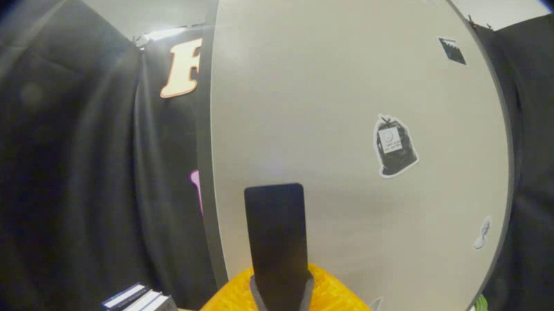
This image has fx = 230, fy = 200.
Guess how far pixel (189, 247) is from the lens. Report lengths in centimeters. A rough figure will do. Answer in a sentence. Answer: Pixel (189, 247) appears at a camera distance of 58 centimeters.
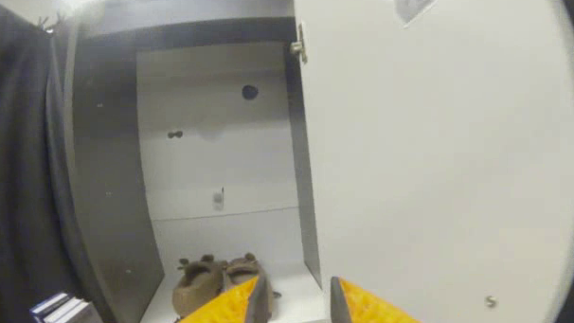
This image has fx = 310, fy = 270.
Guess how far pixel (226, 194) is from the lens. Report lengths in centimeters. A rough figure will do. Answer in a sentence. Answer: Pixel (226, 194) appears at a camera distance of 76 centimeters.
